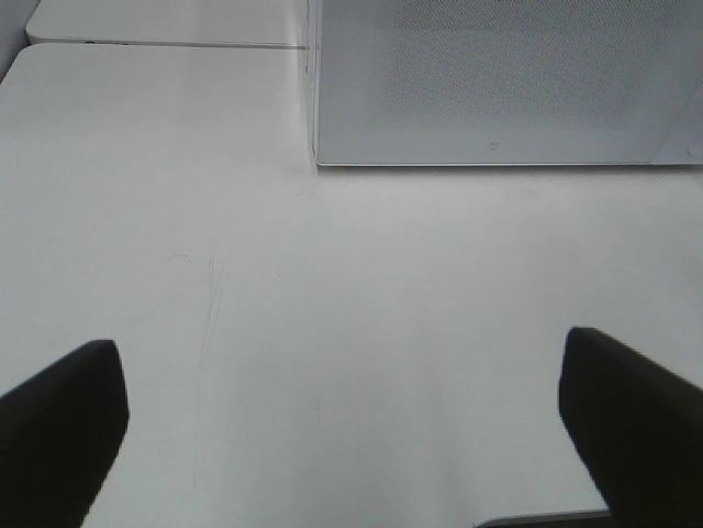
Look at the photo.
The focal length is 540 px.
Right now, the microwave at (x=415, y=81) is 15in from the gripper tips.
